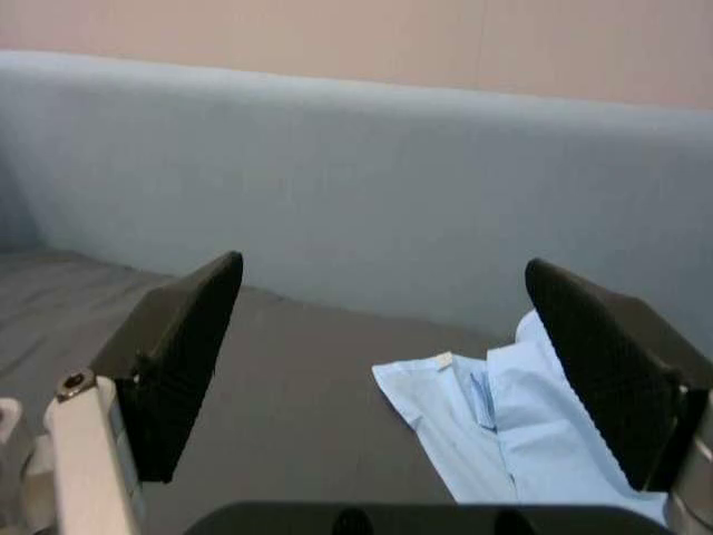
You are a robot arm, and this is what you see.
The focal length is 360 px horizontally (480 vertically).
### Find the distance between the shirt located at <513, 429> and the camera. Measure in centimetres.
I'd say 50.1 cm.

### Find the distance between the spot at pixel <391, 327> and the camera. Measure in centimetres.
I'd say 75.3 cm.

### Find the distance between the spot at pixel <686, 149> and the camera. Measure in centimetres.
I'd say 62.5 cm.

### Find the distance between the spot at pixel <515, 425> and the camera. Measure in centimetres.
I'd say 50.0 cm.

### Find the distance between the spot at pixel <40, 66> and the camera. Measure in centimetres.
I'd say 81.4 cm.

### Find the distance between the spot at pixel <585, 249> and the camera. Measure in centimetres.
I'd say 70.8 cm.

